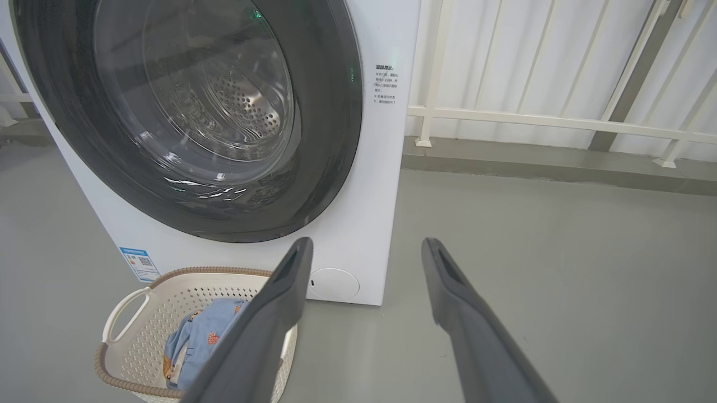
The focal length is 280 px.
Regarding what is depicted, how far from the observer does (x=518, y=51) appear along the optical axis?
1.06 meters

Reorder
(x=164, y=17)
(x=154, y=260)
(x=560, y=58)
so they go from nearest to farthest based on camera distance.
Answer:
(x=164, y=17) < (x=154, y=260) < (x=560, y=58)

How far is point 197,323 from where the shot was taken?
0.48 metres

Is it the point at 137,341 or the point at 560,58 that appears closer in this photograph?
the point at 137,341

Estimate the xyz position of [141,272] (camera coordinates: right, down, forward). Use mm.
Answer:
(-482, 163, 610)

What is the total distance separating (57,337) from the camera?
1.754 ft

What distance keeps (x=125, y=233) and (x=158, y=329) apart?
20.5 centimetres

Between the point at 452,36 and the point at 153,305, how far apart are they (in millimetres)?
1246

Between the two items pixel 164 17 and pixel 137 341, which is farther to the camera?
pixel 137 341

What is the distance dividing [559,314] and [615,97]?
1.02 meters

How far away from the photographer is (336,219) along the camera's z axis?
1.564 feet

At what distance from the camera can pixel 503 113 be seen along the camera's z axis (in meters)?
1.13

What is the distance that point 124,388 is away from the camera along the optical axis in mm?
359

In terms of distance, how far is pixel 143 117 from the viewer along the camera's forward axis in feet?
1.42

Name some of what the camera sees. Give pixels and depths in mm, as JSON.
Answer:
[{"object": "white railing", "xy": [559, 120], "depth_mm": 1118}]

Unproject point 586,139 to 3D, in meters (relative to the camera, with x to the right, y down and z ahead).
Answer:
(1.086, -0.290, 1.278)

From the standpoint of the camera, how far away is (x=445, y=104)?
3.947 ft

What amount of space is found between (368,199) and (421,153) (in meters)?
0.80
